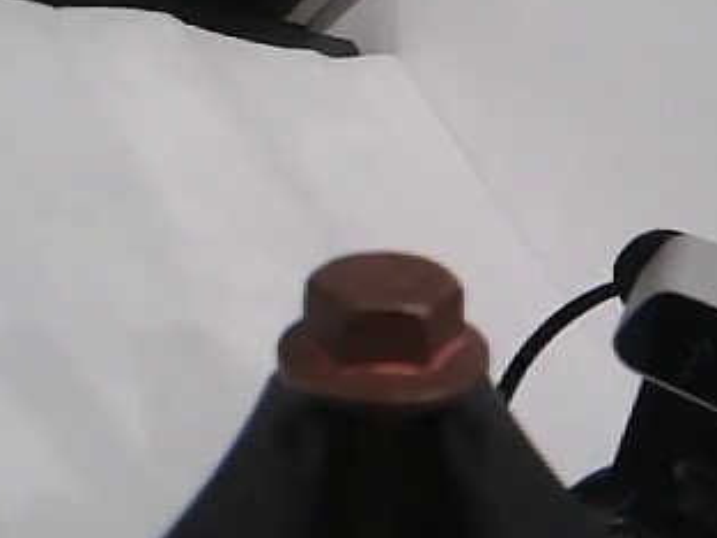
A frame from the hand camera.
Taking depth into account, what's the distance between the spot at pixel (276, 279) and the spot at pixel (33, 506)?
[A] 213 mm [B] 320 mm
=> A
Estimate depth: the spot at pixel (288, 398).
[A] 54 mm [B] 107 mm
=> B
Tell me how far into the scene the spot at pixel (587, 417) sits, measured from the camera.
[A] 1271 mm [B] 736 mm
=> B
Straight-line distance, the spot at pixel (525, 79) to the spot at pixel (587, 417)?
[A] 251 mm [B] 517 mm
=> A
nearer the camera? the spot at pixel (276, 279) or the spot at pixel (33, 506)
[A] the spot at pixel (276, 279) [B] the spot at pixel (33, 506)
=> B
how far is the spot at pixel (446, 256) from the spot at pixel (288, 398) in real life
[A] 620 mm [B] 1336 mm
=> A
Which one is less deep in the scene, the spot at pixel (525, 79) or the spot at pixel (19, 398)?
[A] the spot at pixel (19, 398) [B] the spot at pixel (525, 79)
=> A
